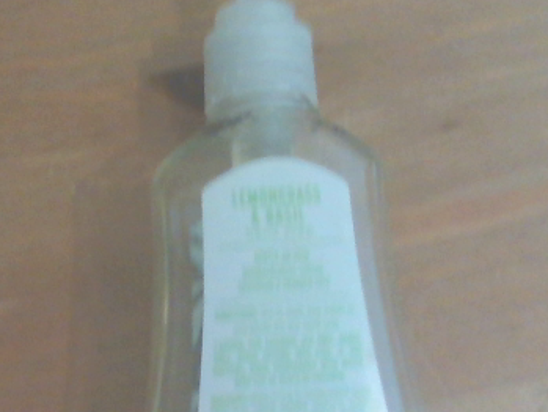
**Question:** In the actual world, the surface at (x=316, y=246) is how far from the surface at (x=504, y=109) in centimeters? Number only.
**Answer:** 8.3

**Question:** Please report the distance between the lens and the surface at (x=297, y=242). I need it in centimeters. Number only.
**Answer:** 20.6

**Question:** distance camera the surface at (x=503, y=90)
I need it in centimeters. Number only.
**Answer:** 26.2

